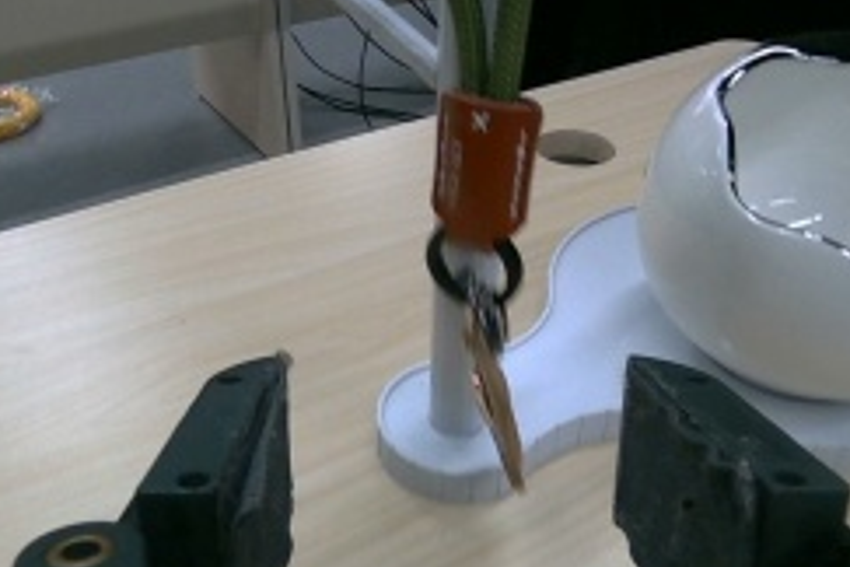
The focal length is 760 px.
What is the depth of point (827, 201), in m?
0.303
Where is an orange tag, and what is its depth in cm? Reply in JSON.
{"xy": [484, 127], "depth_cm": 17.6}
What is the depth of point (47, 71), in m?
1.350
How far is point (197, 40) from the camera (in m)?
1.445
